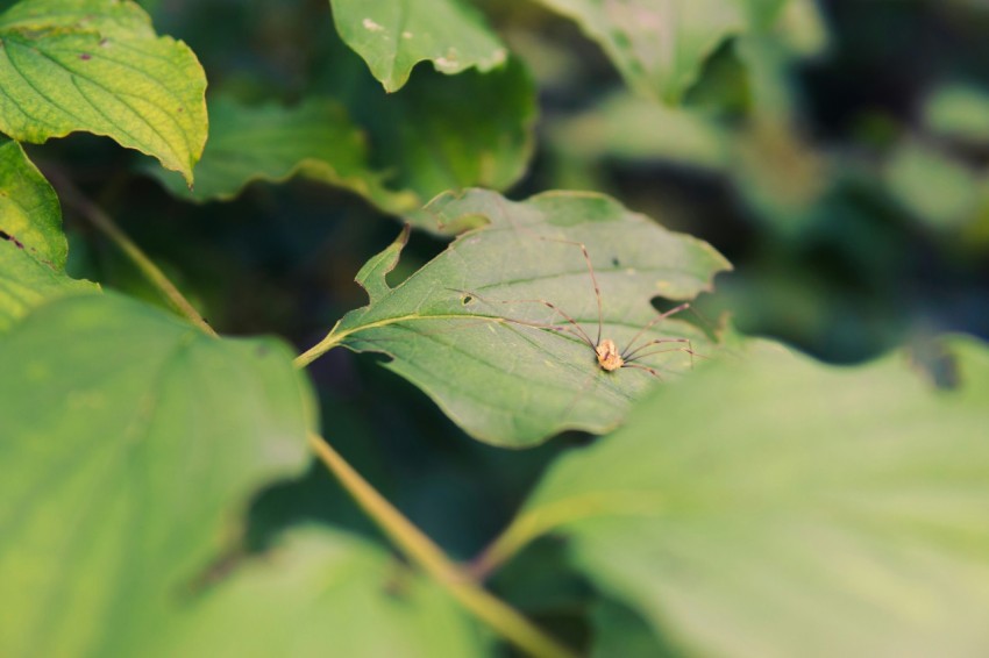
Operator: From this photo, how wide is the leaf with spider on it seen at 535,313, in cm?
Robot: 3.8
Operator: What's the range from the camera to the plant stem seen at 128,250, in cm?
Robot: 23.8
